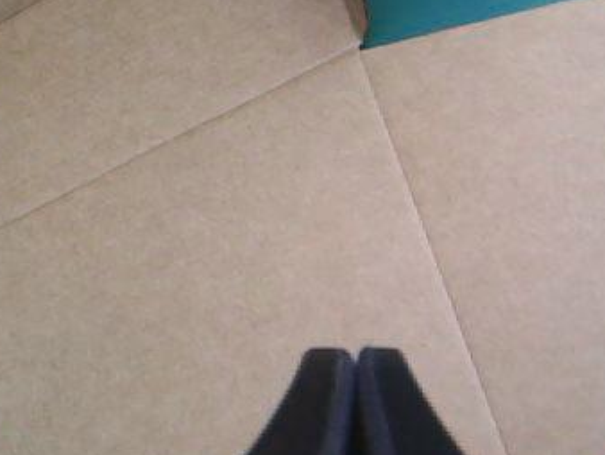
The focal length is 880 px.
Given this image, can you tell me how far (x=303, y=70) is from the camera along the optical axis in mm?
344

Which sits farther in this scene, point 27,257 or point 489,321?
point 27,257

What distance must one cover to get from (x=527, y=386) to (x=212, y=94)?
6.70 inches

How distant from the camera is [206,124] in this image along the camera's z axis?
35.7 centimetres

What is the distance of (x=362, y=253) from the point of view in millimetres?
313

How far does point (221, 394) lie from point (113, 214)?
9.2cm

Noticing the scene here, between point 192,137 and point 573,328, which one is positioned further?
point 192,137

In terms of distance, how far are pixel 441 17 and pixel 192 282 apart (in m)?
0.138

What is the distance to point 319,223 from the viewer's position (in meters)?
0.323

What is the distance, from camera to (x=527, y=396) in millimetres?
277

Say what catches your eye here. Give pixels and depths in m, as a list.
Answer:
- flat board (97, 149): 0.378 m

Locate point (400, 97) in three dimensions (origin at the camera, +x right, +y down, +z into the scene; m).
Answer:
(0.036, -0.048, 0.326)

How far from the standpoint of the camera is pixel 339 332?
30.8 centimetres

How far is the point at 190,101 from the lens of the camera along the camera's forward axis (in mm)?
364

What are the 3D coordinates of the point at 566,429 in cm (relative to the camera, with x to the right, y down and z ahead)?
(8.0, 6.1, 27.0)

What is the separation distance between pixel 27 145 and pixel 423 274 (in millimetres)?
194

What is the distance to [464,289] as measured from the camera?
0.295 metres
